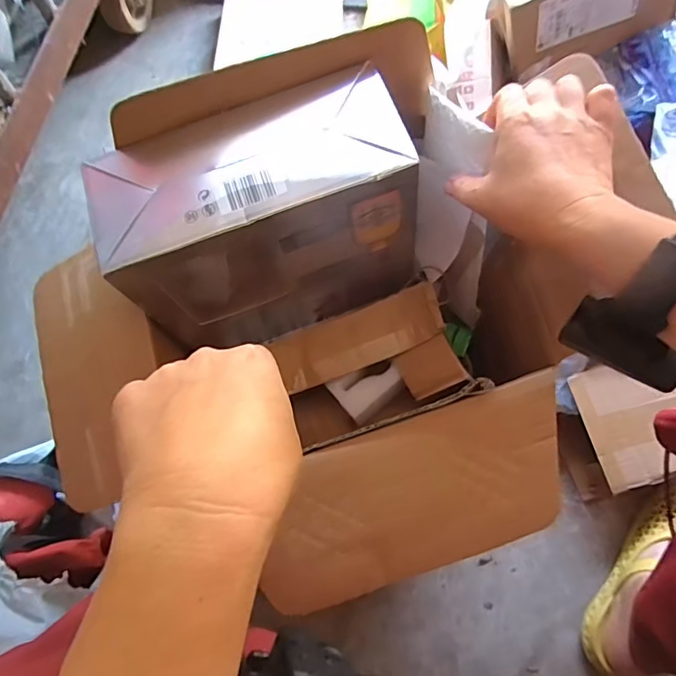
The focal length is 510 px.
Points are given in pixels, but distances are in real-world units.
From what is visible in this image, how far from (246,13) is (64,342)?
718mm

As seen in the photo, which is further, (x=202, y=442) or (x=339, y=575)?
(x=339, y=575)

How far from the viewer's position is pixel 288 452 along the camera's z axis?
0.202 metres

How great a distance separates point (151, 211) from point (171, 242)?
0.026 m

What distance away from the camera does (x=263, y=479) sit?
0.182 m

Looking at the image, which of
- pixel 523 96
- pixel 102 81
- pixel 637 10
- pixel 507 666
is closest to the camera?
pixel 523 96

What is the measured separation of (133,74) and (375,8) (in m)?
0.435

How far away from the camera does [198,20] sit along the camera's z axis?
2.998ft

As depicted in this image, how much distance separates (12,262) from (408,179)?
0.675 metres

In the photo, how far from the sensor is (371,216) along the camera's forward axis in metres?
0.371

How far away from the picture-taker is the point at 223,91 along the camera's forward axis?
1.156 feet

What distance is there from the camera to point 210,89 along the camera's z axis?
1.146 feet

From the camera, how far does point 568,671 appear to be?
0.576 m

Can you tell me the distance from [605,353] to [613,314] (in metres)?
0.029

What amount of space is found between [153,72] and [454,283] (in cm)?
72.7

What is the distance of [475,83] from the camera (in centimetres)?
67.4

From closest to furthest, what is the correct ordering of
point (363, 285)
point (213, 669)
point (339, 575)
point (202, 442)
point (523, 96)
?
point (213, 669)
point (202, 442)
point (523, 96)
point (339, 575)
point (363, 285)

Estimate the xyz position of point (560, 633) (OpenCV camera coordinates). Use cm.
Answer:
(25.6, 34.0, 58.8)

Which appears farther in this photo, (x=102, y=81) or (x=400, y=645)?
(x=102, y=81)

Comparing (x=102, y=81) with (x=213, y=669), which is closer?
(x=213, y=669)

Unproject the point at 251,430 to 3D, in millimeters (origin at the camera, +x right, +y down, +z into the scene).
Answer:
(-33, 36, 194)

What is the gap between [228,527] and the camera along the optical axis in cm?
16.8

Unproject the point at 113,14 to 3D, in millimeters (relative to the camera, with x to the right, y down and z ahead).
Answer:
(-370, -535, 829)
